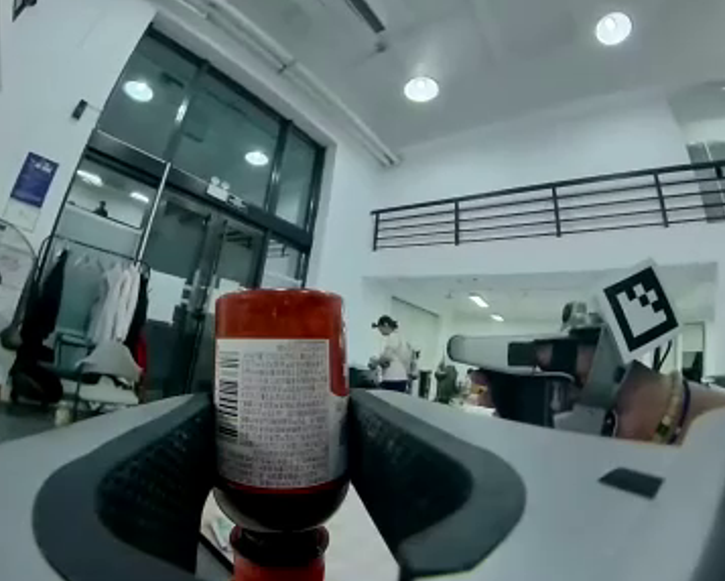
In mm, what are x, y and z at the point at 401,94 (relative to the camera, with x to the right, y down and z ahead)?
(919, -3723, 5351)

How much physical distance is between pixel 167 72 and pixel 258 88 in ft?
4.777

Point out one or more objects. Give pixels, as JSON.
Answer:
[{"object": "small bottle", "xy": [281, 382]}]

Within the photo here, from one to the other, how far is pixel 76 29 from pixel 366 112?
5293 mm

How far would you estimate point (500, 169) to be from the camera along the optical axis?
526.0cm

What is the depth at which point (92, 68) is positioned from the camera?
1.798 metres

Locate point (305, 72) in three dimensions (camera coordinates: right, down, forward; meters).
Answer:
(-0.707, -3.316, 3.922)

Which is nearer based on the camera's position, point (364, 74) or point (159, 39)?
point (159, 39)

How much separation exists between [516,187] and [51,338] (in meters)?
6.681

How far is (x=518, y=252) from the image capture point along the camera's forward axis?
4.847 metres

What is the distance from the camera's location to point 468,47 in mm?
4316

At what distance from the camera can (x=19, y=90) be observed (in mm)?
1251

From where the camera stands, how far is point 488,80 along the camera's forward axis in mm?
4880

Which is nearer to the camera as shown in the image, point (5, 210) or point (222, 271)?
point (5, 210)

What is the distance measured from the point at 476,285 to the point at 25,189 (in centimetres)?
655.3

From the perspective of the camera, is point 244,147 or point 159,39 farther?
point 244,147

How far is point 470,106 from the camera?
5.492m

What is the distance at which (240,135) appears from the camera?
3990 millimetres
